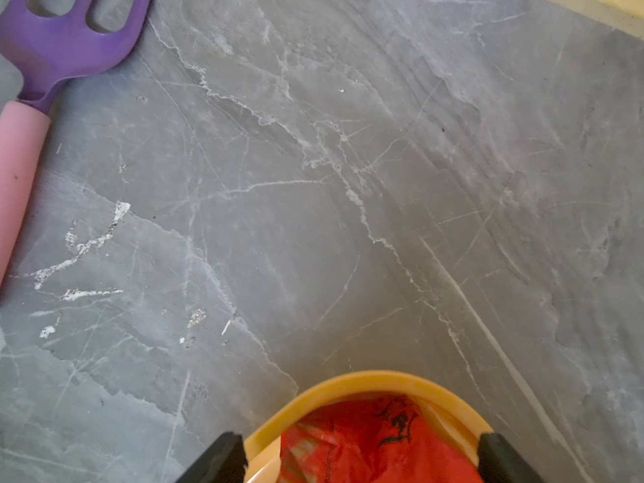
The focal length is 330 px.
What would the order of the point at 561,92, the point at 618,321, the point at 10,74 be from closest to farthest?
the point at 618,321
the point at 561,92
the point at 10,74

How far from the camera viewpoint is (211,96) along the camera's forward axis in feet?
0.678

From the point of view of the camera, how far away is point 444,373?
6.57 inches

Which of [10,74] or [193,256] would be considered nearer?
[193,256]

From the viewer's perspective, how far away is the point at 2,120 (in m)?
0.189

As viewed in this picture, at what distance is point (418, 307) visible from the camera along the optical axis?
0.574 feet

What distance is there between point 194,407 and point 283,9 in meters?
0.220

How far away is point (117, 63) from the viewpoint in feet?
0.679

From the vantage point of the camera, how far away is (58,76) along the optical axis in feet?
0.666

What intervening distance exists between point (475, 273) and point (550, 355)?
57mm

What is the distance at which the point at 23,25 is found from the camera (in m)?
0.211

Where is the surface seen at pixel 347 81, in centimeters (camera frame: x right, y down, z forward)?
(1.7, -8.9, 20.4)

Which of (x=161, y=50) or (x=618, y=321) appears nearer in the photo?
(x=618, y=321)

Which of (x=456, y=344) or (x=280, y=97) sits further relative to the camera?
(x=280, y=97)

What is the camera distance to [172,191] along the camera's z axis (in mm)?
197

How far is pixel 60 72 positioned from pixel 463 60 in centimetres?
23.1

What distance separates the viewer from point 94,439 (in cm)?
17.5

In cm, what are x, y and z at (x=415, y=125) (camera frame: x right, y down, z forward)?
(5.7, -6.4, 19.6)

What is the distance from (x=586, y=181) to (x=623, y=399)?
115mm

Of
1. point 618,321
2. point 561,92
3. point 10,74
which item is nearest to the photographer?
point 618,321

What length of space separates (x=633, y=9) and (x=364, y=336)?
0.271 metres

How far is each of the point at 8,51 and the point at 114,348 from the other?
0.535 ft

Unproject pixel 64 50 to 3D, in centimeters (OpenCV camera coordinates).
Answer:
(-14.1, -9.8, 20.7)
